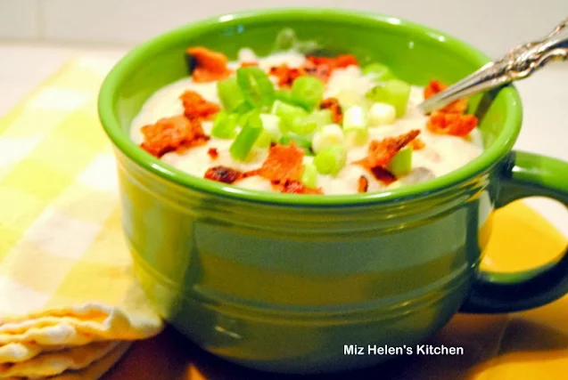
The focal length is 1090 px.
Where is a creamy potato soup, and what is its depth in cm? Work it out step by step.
Position in the image: (302, 125)
Edge pixels: (139, 114), (479, 138)
Size in pixels = √((479 - 139)² + (138 - 114)²) = 341 px
Actual size ≈ 9.8 cm
Distance from the camera = focal length × actual size / size in pixels = 1090 × 9.8 / 341 = 31.3 cm
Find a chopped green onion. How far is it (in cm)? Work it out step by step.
Position in the image: (246, 138)
Edge pixels: (234, 158), (259, 114)
Size in pixels = √((259 - 234)² + (158 - 114)²) = 51 px
Actual size ≈ 1.4 cm
Distance from the camera = focal length × actual size / size in pixels = 1090 × 1.4 / 51 = 29.9 cm
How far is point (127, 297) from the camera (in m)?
0.312
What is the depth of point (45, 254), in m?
0.328
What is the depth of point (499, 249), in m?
0.343
